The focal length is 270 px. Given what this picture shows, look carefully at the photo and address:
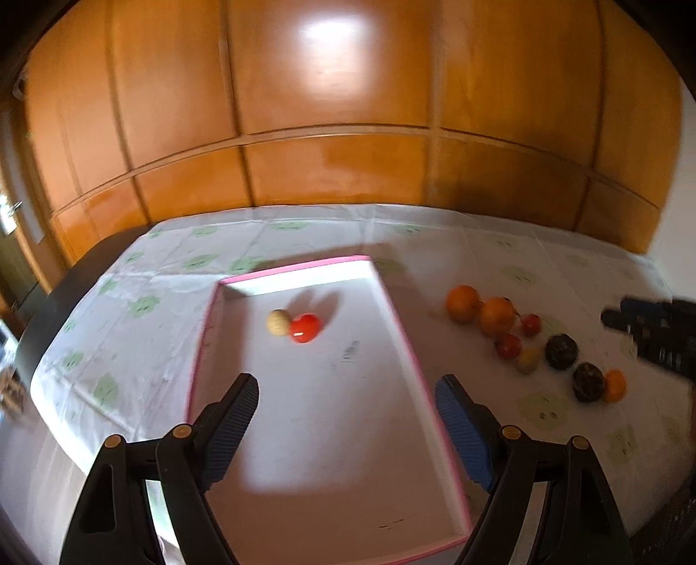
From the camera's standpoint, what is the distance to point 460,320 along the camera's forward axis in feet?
0.867

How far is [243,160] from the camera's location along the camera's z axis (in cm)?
47.8

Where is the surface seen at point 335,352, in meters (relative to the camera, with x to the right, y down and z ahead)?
(-0.010, 0.046, 0.249)

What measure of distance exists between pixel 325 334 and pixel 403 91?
0.427 meters

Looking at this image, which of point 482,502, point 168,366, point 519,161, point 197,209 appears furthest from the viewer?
point 197,209

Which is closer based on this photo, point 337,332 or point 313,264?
point 337,332

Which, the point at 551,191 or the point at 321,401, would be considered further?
the point at 551,191

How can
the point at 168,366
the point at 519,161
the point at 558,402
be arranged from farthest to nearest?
the point at 519,161 → the point at 168,366 → the point at 558,402

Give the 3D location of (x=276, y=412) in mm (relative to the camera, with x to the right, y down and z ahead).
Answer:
(-58, 92, 205)

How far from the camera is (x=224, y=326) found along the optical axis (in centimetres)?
27.9

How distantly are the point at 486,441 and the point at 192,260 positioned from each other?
460 mm

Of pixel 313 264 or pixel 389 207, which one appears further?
pixel 389 207

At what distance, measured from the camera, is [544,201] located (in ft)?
1.405

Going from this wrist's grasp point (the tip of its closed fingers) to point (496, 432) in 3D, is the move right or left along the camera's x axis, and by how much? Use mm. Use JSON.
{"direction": "right", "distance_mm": 50}

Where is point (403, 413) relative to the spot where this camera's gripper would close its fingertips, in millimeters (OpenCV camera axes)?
(47, 55, 70)

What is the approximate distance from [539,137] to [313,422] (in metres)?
0.597

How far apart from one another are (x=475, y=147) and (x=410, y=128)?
12.8 centimetres

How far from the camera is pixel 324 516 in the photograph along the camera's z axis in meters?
0.142

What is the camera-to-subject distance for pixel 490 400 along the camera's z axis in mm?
204

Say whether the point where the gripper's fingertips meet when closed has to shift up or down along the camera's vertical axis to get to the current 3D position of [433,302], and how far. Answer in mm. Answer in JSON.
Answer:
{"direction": "up", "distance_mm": 36}

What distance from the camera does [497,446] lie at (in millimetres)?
65

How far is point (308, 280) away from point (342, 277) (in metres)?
0.041

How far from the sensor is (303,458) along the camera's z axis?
0.577 feet

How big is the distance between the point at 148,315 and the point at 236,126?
1.316 ft

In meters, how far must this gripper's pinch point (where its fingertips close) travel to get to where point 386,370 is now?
0.111

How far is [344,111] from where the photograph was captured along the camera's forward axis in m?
0.394

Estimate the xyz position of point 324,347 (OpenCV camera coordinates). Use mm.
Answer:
(-20, 43, 253)
